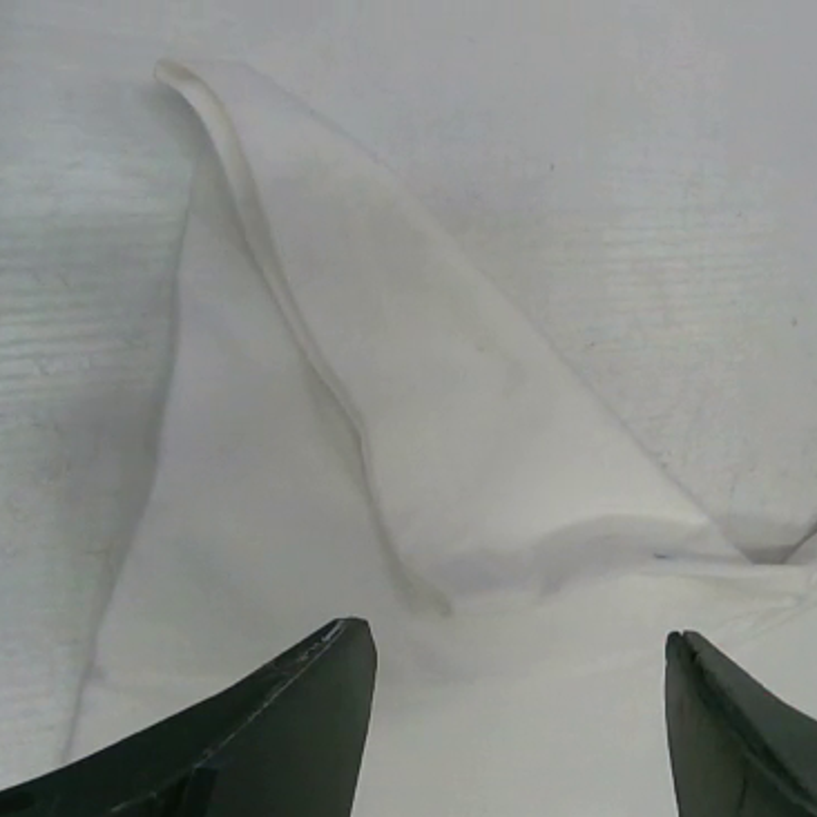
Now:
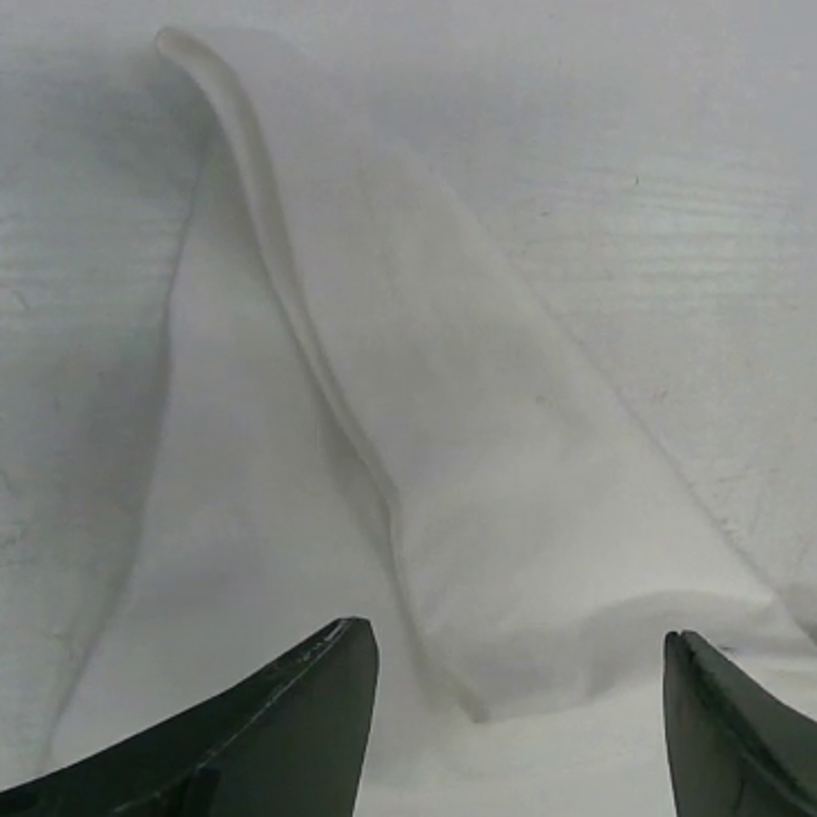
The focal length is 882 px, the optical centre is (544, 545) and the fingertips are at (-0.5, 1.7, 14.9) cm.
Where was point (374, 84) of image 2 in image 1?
[333, 101]
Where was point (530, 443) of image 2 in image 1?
[477, 390]
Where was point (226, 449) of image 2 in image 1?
[226, 395]
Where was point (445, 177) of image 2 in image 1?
[397, 173]
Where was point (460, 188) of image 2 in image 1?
[408, 180]
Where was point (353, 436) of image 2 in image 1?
[329, 380]
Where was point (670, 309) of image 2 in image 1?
[590, 271]
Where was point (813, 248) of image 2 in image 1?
[715, 217]
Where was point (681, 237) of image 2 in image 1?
[596, 211]
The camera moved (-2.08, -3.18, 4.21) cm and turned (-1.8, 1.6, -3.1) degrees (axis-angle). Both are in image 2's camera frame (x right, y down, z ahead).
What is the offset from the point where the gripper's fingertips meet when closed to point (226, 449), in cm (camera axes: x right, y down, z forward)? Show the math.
In image 1: (226, 395)
Lens distortion: small
Corrected for the turn = (226, 395) rotated by (1.8, -1.6, 3.1) degrees = (205, 347)
Parallax in y = 347 - 449 = -102 px
Pixels from centre = 347 - 545 = -198 px
Depth = (focal length · move down - pixels from centre · move ahead) / parallax = (882 · (-3.18) - (-198) · 4.21) / (-102) = (-2804.76 - (-833.58)) / (-102) = -1971.18 / (-102) = 19.3 cm
Right of the camera = (x - centre x) · depth / focal length = (226 - 544) · 19.3 / 882 = -7.0 cm
Down from the camera = (y - centre y) · depth / focal length = (449 - 545) · 19.3 / 882 = -2.1 cm
Offset = (right, down, depth) - fingertips = (-7.0, -2.1, 19.3) - (-0.5, 1.7, 14.9) = (-6.5, -3.8, 4.4) cm
Between the fingers? no
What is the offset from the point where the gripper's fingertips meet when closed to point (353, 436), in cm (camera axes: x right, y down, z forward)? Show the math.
In image 1: (329, 380)
Lens distortion: small
Corrected for the turn = (329, 380) rotated by (1.8, -1.6, 3.1) degrees = (311, 338)
Parallax in y = 338 - 436 = -98 px
Pixels from centre = 338 - 545 = -207 px
Depth = (focal length · move down - pixels from centre · move ahead) / parallax = (882 · (-3.18) - (-207) · 4.21) / (-98) = (-2804.76 - (-871.47)) / (-98) = -1933.29 / (-98) = 19.7 cm
Right of the camera = (x - centre x) · depth / focal length = (353 - 544) · 19.7 / 882 = -4.3 cm
Down from the camera = (y - centre y) · depth / focal length = (436 - 545) · 19.7 / 882 = -2.4 cm
Offset = (right, down, depth) - fingertips = (-4.3, -2.4, 19.7) - (-0.5, 1.7, 14.9) = (-3.8, -4.1, 4.8) cm
Between the fingers? no
